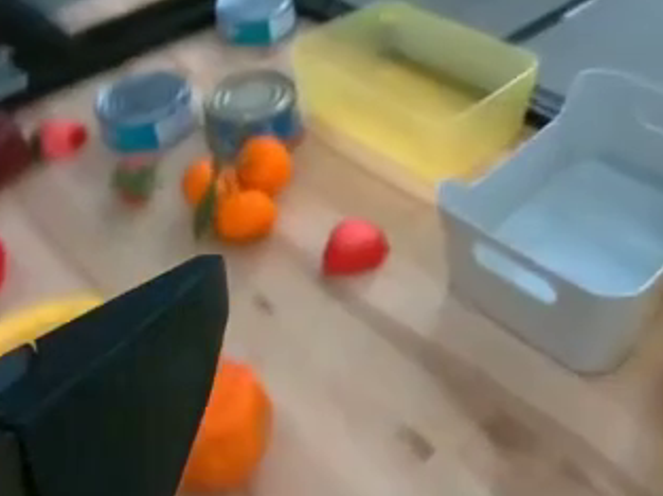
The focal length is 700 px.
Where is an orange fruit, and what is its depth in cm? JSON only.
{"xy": [265, 155], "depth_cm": 52.4}
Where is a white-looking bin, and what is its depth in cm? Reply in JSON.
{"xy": [575, 223], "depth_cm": 50.2}
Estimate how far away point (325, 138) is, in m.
0.60
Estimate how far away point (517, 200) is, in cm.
50.5
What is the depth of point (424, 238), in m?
0.50
